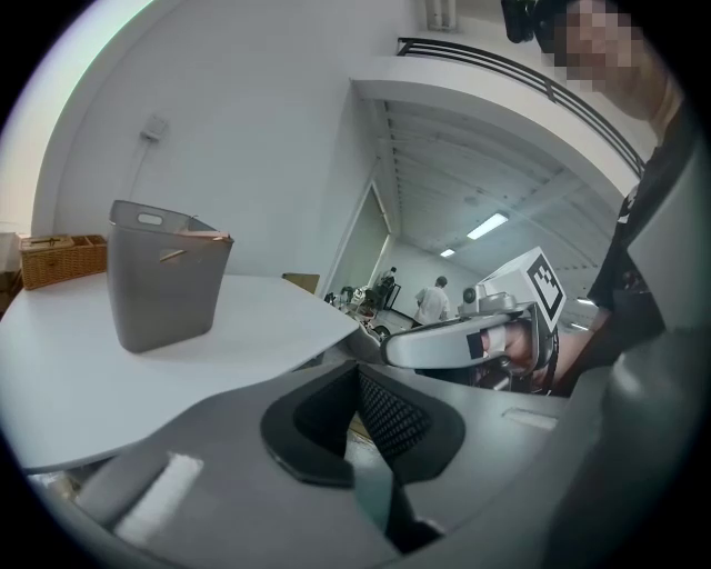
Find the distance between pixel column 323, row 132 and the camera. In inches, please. The depth is 40.0 in.
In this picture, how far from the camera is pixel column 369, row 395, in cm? The depth is 8.8 cm.
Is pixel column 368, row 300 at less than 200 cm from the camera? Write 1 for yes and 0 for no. 0
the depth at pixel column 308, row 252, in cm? The depth is 159.9 cm.
